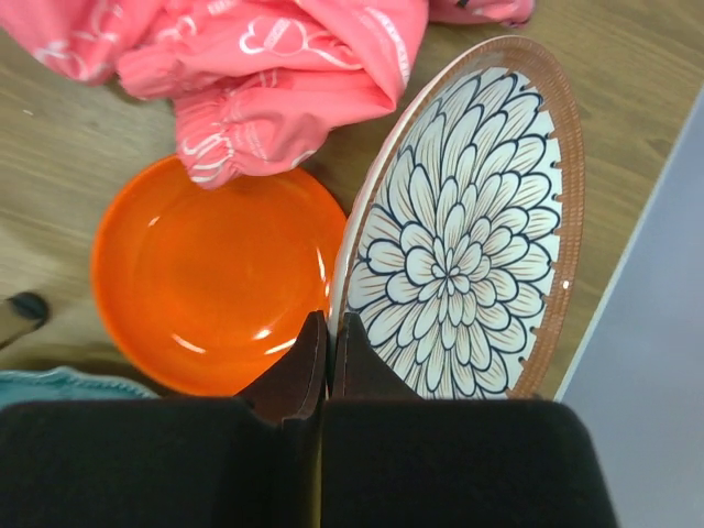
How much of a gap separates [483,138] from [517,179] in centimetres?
4.1

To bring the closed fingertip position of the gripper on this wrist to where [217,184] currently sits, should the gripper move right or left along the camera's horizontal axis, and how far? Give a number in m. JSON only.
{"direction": "left", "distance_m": 0.062}

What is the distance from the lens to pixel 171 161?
0.234 m

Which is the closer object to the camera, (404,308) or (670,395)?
(404,308)

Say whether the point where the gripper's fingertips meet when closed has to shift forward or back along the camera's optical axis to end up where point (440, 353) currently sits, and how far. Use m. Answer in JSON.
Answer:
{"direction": "forward", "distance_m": 0.062}

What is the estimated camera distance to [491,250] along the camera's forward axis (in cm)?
23.2

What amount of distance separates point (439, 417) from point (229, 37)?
20.1 cm

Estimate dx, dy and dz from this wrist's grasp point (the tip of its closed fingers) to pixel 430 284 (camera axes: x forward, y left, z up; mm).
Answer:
(51, -41, 11)

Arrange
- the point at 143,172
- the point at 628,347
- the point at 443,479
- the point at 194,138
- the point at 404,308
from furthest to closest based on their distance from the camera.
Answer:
1. the point at 628,347
2. the point at 143,172
3. the point at 194,138
4. the point at 404,308
5. the point at 443,479

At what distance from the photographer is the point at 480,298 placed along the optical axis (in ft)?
0.765

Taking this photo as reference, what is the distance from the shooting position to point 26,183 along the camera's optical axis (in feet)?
0.777

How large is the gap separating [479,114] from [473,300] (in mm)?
96

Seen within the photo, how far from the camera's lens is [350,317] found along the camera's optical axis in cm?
13.7

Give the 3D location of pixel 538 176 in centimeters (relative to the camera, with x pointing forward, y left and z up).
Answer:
(22.4, -9.6, 4.7)

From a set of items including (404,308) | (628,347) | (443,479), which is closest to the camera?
(443,479)

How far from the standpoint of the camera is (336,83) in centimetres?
19.1

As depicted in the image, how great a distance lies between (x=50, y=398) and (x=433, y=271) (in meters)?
0.226

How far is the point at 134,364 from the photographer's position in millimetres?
268

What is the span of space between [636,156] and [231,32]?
28.1 centimetres

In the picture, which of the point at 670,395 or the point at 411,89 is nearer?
the point at 411,89

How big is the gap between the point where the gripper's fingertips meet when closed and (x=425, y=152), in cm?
7.4

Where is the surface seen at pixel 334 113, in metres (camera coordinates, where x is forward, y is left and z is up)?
(0.188, 0.009, 0.067)

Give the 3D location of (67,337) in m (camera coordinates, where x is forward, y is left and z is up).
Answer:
(0.258, 0.173, -0.043)

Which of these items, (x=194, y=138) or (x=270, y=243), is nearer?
(x=194, y=138)

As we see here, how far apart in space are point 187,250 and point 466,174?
0.163 meters

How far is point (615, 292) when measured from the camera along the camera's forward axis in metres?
0.365

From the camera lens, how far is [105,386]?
0.806 ft
